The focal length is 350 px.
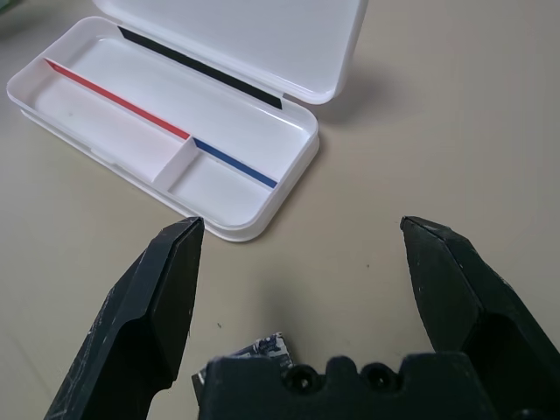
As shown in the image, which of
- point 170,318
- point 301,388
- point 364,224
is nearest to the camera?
point 301,388

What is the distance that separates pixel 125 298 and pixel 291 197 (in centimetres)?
12.2

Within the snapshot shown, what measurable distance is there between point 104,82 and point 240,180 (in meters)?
0.124

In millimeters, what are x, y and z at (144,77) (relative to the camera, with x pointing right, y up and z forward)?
(-87, 88, 229)

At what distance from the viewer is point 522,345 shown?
0.222 ft

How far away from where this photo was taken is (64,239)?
18.6 cm

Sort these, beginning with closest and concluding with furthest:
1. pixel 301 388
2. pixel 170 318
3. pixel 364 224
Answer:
1. pixel 301 388
2. pixel 170 318
3. pixel 364 224

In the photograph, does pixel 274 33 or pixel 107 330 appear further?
pixel 274 33

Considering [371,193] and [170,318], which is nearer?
[170,318]

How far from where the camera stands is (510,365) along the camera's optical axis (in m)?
0.071

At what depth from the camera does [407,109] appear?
20.4cm

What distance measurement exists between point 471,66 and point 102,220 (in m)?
0.238

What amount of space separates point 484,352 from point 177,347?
0.244ft

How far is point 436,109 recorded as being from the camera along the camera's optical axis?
7.93 inches

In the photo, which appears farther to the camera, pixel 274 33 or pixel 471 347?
pixel 274 33

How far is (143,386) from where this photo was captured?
78 millimetres

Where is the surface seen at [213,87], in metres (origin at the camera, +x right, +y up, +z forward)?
(-0.039, 0.078, 0.220)

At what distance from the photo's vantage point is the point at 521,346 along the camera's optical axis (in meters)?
0.068

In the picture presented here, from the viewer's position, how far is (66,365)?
0.523 feet

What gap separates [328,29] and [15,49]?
241mm

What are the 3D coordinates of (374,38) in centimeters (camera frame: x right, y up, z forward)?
(6.7, 11.5, 23.1)

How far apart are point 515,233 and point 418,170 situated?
5.5 centimetres

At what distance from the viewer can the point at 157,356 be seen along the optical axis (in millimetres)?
81
